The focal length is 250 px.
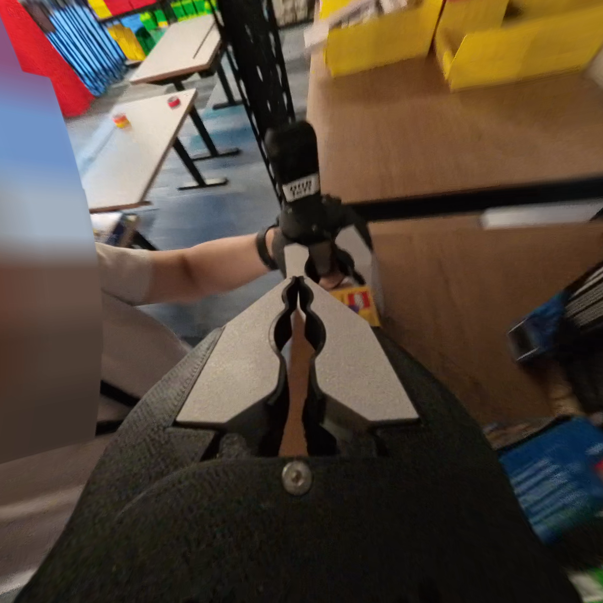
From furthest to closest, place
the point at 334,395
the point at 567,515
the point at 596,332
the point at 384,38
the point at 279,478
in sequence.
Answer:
the point at 384,38
the point at 596,332
the point at 567,515
the point at 334,395
the point at 279,478

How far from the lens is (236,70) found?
0.827 ft

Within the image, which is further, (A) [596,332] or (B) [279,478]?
(A) [596,332]

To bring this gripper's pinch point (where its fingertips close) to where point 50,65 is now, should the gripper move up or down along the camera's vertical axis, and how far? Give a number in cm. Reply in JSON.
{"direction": "up", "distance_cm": 332.2}

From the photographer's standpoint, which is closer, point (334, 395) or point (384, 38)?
point (334, 395)

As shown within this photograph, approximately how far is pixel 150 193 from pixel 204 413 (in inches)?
132.18

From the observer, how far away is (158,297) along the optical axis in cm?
44.1

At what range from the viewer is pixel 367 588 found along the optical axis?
0.038 metres

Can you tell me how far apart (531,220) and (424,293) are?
1.086 feet

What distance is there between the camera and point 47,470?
0.923 feet

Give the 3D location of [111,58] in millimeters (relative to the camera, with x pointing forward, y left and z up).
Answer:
(4145, 3110, 3985)

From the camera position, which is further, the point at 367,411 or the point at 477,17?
the point at 477,17

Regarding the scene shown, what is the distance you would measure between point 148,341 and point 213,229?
2.084 metres

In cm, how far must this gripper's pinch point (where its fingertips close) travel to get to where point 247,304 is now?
175.3

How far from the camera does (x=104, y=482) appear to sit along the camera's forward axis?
0.053 metres

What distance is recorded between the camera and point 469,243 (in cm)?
40.7

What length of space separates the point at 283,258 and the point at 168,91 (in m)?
4.909

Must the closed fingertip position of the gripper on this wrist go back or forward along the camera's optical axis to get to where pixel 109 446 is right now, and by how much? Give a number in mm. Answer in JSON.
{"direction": "back", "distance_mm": 93}

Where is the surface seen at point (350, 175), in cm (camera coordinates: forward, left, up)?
(53.4, -10.2, 26.7)

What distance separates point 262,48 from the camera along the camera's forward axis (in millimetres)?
240

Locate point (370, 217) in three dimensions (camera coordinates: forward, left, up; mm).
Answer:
(525, -144, 175)

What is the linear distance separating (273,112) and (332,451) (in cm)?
36.6

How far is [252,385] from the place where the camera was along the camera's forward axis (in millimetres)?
74

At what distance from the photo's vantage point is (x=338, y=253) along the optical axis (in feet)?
0.830

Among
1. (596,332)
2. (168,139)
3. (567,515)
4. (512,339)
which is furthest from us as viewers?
(168,139)

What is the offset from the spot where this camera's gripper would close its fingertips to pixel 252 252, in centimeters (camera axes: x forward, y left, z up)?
(24.2, 7.6, 6.4)

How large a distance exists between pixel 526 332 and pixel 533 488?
0.706 ft
